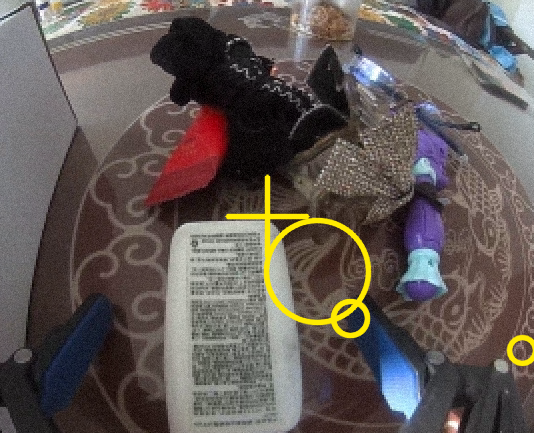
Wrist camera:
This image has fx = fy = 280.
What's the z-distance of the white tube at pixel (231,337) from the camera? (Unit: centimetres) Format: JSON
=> {"value_cm": 9.0}
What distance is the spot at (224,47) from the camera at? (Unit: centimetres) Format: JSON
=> {"value_cm": 11.9}
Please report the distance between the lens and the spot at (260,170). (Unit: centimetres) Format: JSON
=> {"value_cm": 13.2}
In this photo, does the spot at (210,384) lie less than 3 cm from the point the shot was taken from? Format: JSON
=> {"value": false}
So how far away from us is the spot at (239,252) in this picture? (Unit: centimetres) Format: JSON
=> {"value_cm": 10.6}
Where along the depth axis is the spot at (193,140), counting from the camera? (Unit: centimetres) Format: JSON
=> {"value_cm": 12.7}
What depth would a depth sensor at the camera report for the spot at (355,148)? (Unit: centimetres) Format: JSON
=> {"value_cm": 8.5}
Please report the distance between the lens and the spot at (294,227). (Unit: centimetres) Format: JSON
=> {"value_cm": 13.6}
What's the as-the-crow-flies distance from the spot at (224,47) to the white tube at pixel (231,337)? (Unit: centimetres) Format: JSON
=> {"value_cm": 12.9}
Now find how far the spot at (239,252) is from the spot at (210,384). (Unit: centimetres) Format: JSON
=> {"value_cm": 5.0}
